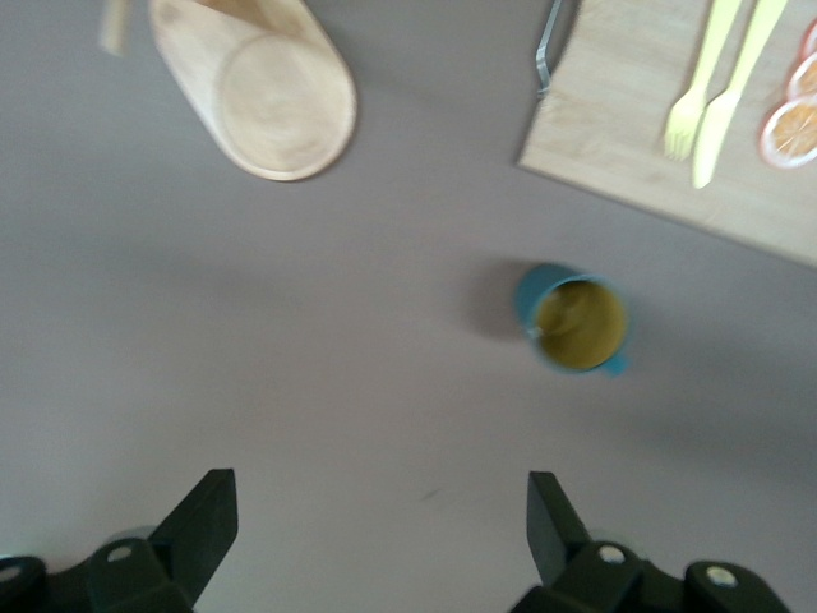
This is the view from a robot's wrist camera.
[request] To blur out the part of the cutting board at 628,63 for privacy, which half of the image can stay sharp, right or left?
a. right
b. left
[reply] b
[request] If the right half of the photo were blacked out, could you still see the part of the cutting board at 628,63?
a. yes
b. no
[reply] b
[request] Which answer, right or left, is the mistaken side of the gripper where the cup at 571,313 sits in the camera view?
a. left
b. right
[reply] a
